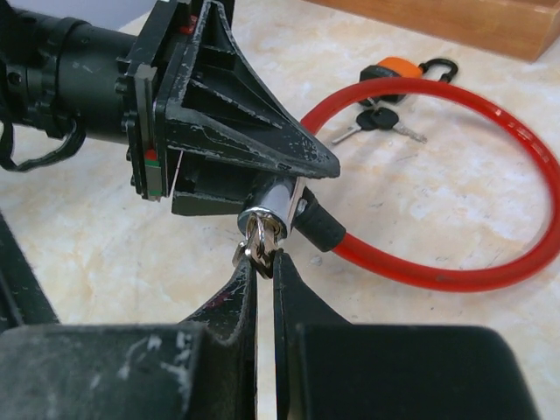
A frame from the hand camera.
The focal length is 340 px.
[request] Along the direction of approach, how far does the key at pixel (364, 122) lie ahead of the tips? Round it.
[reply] About 18cm.
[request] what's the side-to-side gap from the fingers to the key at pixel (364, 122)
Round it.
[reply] Right: 8cm.
